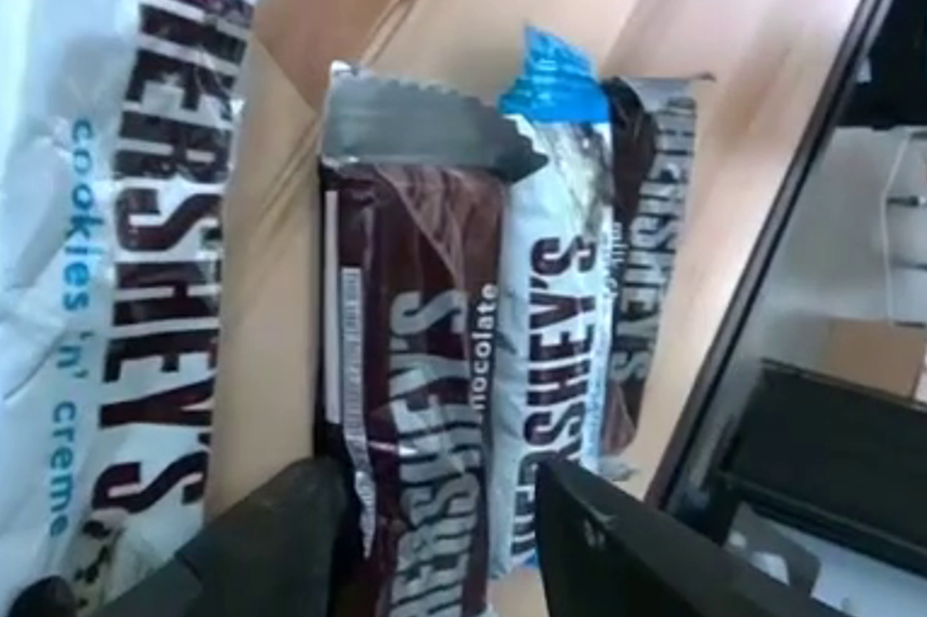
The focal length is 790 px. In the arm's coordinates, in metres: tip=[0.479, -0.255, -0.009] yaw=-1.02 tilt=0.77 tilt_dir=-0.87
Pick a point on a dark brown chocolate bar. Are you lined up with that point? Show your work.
Dark brown chocolate bar: pixel (410, 431)
Where the gripper would land if it went straight down: (409, 487)
Offset right in the picture ≈ 0.000 m
Offset up in the picture ≈ 0.008 m
Picture right, in the arm's axes = (cos(yaw), sin(yaw)) = (cos(-1.02), sin(-1.02)) = (0.523, -0.852)
Picture up, in the arm's axes = (-sin(yaw), cos(yaw)) = (0.852, 0.523)
Move = offset right × picture right + offset up × picture up = 0.000 × (0.523, -0.852) + 0.008 × (0.852, 0.523) = (0.007, 0.004) m
Goal = tip + move = (0.479, -0.255) + (0.007, 0.004) = (0.486, -0.251) m
Distance to move = √(0.007² + 0.004²) = 0.008 m
Lined up (within 0.02 m)? 0.008 < 0.02, so yes
